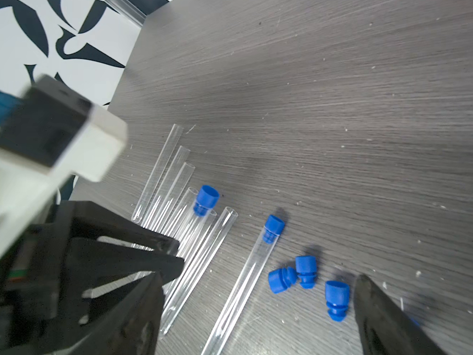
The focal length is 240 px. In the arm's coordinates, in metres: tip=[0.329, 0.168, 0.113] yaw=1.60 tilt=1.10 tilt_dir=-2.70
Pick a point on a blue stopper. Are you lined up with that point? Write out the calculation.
Blue stopper: pixel (337, 291)
Going straight down, the gripper lands at: (351, 286)
Error right in the image ≈ -0.008 m
Error up in the image ≈ -0.003 m
Image right, in the arm's axes = (cos(yaw), sin(yaw)) = (cos(1.60), sin(1.60)) = (-0.029, 1.000)
Image up, in the arm's axes = (-sin(yaw), cos(yaw)) = (-1.000, -0.029)
Move = error right × image right + error up × image up = -0.008 × (-0.029, 1.000) + (-0.003) × (-1.000, -0.029) = (0.003, -0.008) m
New position = tip + move = (0.329, 0.168) + (0.003, -0.008) = (0.332, 0.160) m
Length of the move = √(0.003² + (-0.008)²) = 0.009 m
Lined up (within 0.02 m)? 0.009 < 0.02, so yes
